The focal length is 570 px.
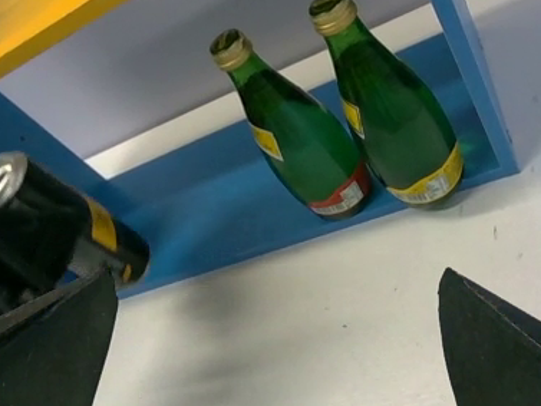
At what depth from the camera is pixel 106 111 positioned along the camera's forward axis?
80.6cm

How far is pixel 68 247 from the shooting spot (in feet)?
1.386

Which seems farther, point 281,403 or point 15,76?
point 15,76

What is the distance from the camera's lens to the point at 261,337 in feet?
1.575

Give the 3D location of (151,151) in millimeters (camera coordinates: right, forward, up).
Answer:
(-160, 773, 69)

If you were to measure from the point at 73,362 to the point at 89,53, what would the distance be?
67.7cm

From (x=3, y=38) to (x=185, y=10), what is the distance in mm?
303

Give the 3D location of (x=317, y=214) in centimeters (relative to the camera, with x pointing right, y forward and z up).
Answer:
(4.2, 49.1, -1.0)

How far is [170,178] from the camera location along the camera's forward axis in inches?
27.26

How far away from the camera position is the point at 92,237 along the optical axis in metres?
0.457

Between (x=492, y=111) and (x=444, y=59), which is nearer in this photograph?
(x=492, y=111)

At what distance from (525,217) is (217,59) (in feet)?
0.824

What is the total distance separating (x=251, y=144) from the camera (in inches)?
25.21

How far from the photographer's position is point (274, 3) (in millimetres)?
658

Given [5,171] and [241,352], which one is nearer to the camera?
[5,171]

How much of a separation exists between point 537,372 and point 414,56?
1.743 ft

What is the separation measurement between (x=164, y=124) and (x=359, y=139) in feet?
1.478

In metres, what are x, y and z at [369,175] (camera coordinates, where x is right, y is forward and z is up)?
(0.084, 0.476, 0.023)

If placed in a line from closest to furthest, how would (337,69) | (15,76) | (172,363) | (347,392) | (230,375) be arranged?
(337,69) < (347,392) < (230,375) < (172,363) < (15,76)

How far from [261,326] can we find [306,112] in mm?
189

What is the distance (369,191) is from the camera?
47.9 cm

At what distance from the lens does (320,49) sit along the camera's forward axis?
0.698 meters

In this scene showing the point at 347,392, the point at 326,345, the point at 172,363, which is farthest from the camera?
the point at 172,363
